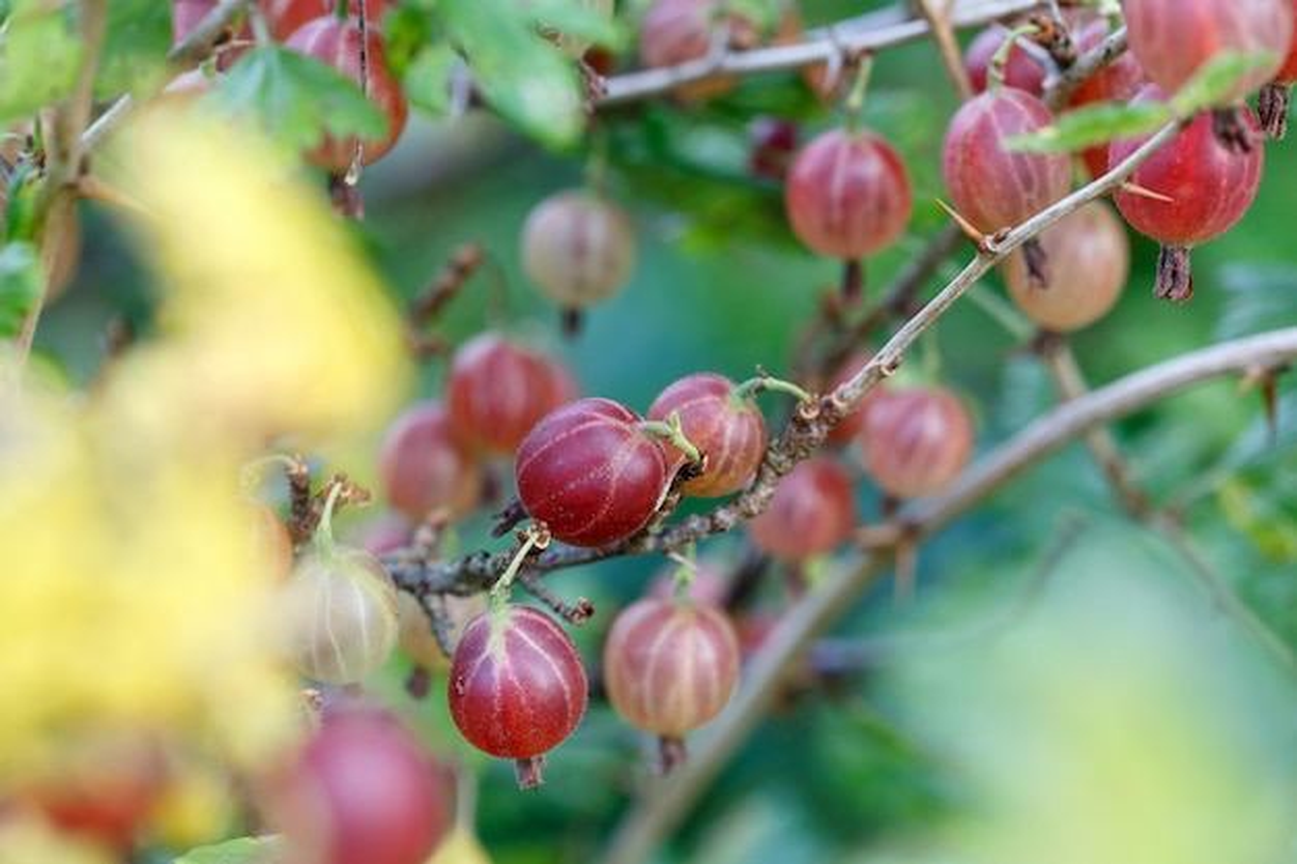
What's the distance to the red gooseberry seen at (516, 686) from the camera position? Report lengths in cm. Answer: I'd say 30.1 centimetres.
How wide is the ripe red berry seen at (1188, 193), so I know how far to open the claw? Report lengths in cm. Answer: My estimate is 1.9 centimetres.
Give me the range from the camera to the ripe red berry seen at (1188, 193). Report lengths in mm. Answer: It's 310 millimetres away.
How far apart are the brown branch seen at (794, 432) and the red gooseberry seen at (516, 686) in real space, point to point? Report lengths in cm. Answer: About 4.6 centimetres, straight-line.
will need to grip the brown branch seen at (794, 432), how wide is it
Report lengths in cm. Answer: About 0.5 centimetres, judging by the image.
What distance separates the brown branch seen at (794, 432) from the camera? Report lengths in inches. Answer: 12.1 inches from the camera.
